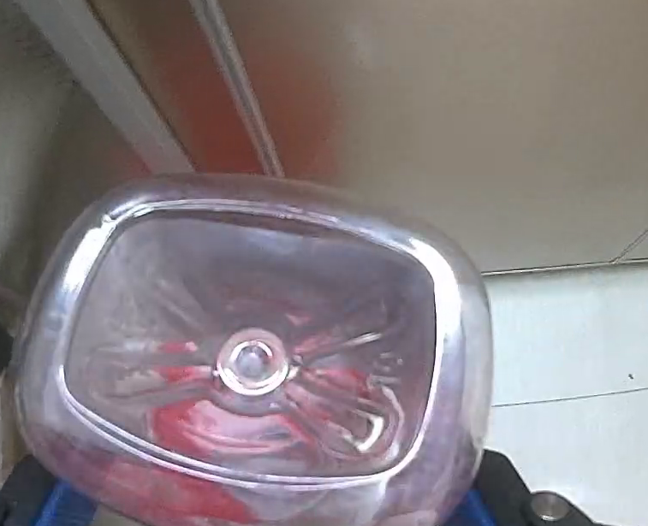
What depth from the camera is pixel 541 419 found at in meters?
0.569

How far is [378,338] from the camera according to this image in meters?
0.080

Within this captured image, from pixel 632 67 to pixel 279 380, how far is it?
0.234 meters

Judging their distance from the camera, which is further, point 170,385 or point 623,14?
point 623,14

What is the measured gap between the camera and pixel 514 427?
1.868 ft

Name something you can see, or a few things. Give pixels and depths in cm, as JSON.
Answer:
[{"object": "plastic bottle", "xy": [252, 357], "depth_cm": 7.9}]

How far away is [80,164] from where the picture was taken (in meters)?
0.247

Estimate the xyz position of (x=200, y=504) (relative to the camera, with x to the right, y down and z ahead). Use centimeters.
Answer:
(-1.8, 3.6, 7.0)

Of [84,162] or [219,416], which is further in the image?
[84,162]

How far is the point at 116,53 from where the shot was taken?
178mm

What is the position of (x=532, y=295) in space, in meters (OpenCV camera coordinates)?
(0.262, 0.040, 0.614)

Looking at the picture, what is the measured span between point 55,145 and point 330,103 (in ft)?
0.446

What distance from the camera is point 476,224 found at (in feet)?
1.276

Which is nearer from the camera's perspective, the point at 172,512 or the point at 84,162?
the point at 172,512

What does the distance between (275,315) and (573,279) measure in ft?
2.059

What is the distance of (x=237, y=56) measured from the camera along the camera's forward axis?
0.633 ft

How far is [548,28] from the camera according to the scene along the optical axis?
0.186 m

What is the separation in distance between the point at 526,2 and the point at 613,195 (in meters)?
0.234
